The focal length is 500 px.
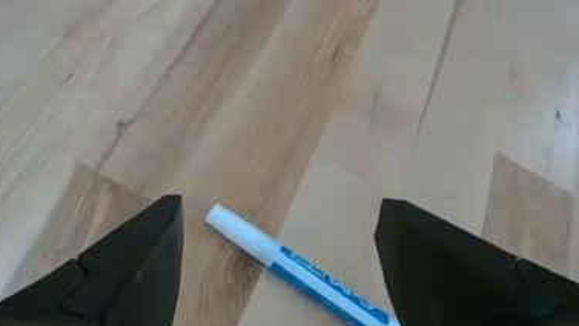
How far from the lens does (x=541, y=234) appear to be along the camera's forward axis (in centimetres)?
25.6

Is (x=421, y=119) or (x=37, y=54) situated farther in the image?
(x=421, y=119)

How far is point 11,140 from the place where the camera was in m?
0.184

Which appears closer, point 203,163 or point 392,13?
point 203,163

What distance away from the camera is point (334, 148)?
23.5 cm

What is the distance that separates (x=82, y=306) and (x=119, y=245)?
0.019 meters

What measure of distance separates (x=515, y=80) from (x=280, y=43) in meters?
0.145

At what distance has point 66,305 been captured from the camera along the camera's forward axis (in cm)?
5.9

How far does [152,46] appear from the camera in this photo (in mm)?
225

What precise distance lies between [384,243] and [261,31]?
0.562 feet

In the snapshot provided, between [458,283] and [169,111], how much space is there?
0.160m

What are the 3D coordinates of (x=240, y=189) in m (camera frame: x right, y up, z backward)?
(-0.021, -0.011, -0.209)

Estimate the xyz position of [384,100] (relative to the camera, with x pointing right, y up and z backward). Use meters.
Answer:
(0.048, 0.032, -0.259)

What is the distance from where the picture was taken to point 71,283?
6.5 centimetres

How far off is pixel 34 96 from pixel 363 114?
152mm

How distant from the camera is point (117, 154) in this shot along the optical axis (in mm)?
197

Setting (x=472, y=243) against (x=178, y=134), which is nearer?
(x=472, y=243)

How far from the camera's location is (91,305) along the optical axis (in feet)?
0.196

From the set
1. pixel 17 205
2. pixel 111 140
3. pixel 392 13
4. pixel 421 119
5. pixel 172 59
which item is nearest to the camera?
pixel 17 205

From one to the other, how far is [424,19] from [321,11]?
67 millimetres

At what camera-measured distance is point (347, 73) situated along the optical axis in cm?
25.9

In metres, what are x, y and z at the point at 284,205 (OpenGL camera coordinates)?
(-0.003, -0.018, -0.213)

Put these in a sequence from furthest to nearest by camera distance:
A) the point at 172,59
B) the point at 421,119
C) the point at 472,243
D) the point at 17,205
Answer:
the point at 421,119 → the point at 172,59 → the point at 17,205 → the point at 472,243
